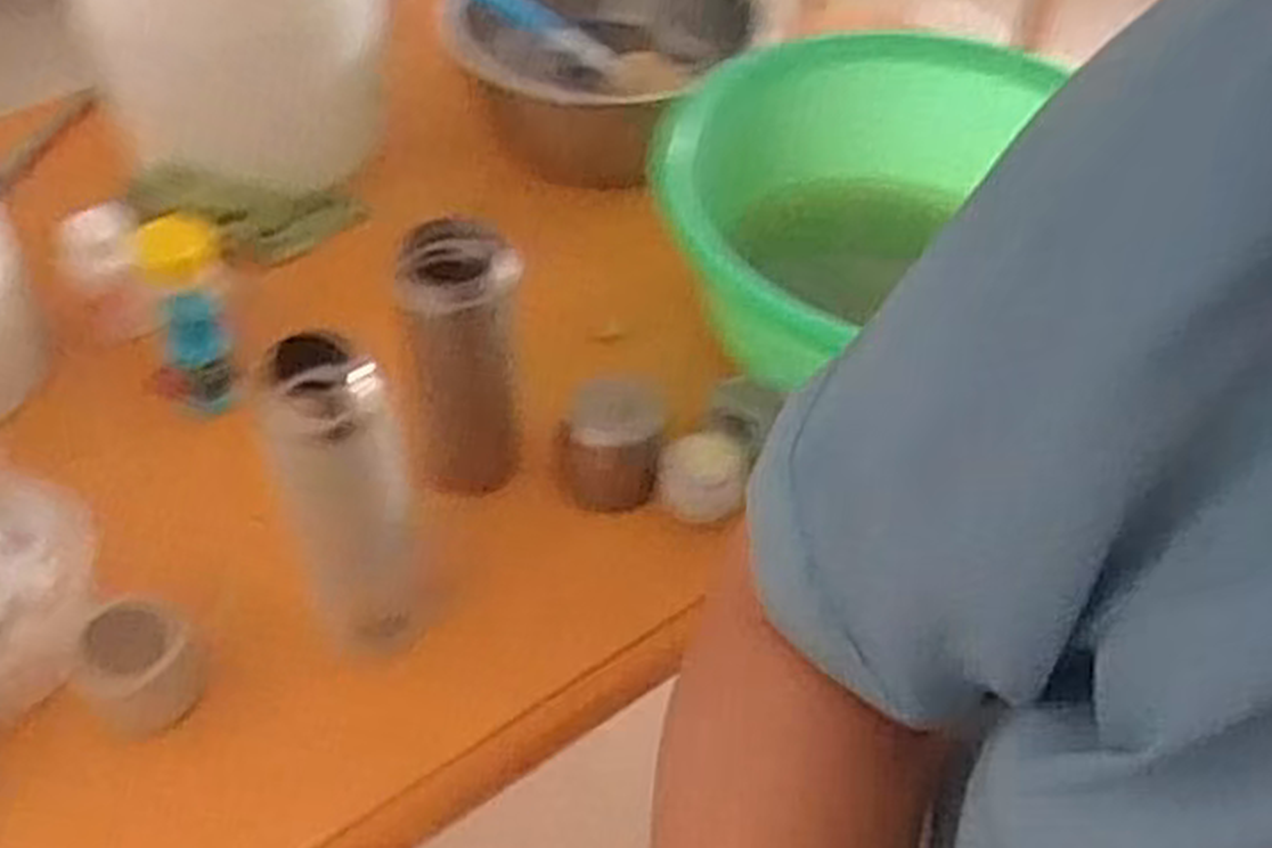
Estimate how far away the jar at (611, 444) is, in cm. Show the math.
Edges: (611, 375), (611, 513)
Actual size ~ 9.1 cm
Size in the image = 513 - 375 = 138 px
Focal length ~ 1250 px
Distance = focal length * actual size / size in the image = 1250 * 9.1 / 138 = 82.4 cm
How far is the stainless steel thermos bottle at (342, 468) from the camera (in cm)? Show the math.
Edges: (301, 330), (394, 640)
Actual size ~ 17.9 cm
Size in the image = sqrt((394 - 301)**2 + (640 - 330)**2) = 324 px
Distance = focal length * actual size / size in the image = 1250 * 17.9 / 324 = 69.1 cm
